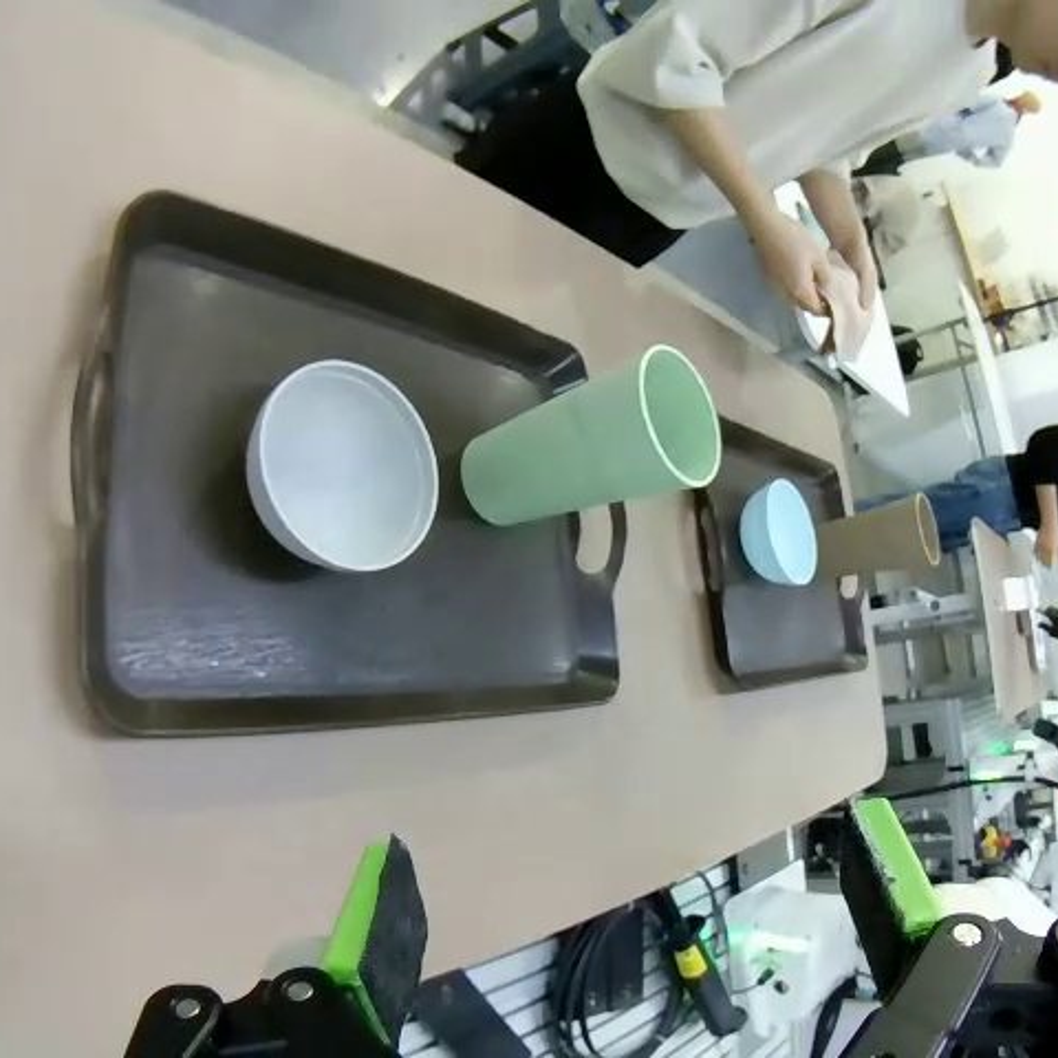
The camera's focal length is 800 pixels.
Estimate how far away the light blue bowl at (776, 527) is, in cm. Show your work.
Physical size: about 11.2 cm
Opposite edges: (765, 486), (790, 585)
Apparent size = sqrt((790 - 765)^2 + (585 - 486)^2) = 102 px
Distance from the camera = focal length * physical size / apparent size = 800 * 11.2 / 102 = 87.8 cm
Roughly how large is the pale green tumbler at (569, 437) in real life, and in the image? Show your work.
Physical size: about 18.3 cm
Opposite edges: (462, 459), (713, 409)
Apparent size = sqrt((713 - 462)^2 + (459 - 409)^2) = 256 px
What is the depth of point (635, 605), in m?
0.783
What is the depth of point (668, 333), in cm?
96.9
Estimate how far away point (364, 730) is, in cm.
48.2
